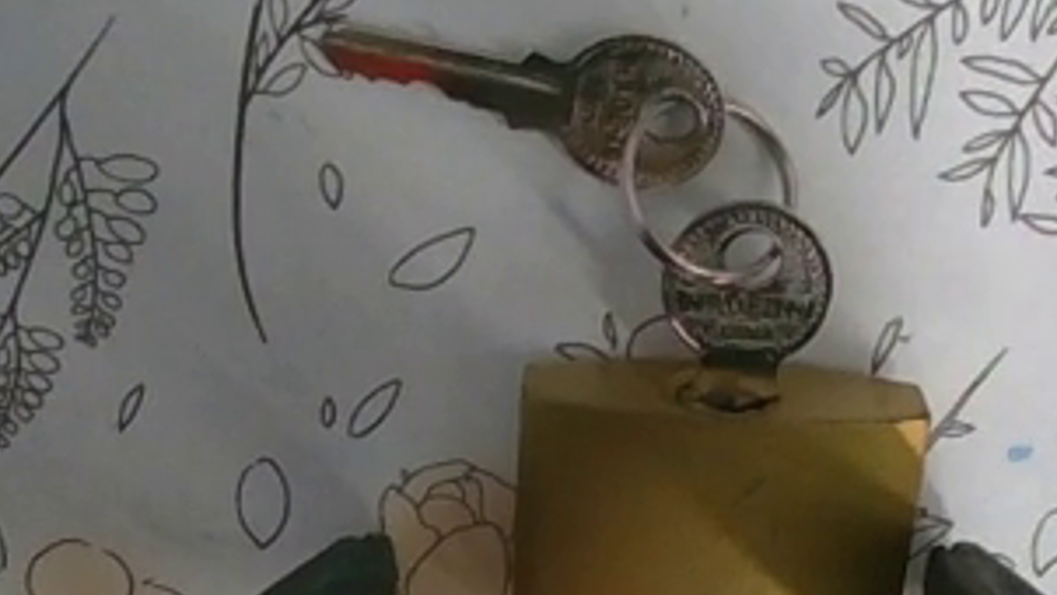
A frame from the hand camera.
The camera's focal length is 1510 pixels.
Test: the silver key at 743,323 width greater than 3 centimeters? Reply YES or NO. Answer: NO
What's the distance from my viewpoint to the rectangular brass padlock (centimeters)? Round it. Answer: about 13 centimeters
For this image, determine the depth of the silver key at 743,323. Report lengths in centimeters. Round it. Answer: about 14 centimeters
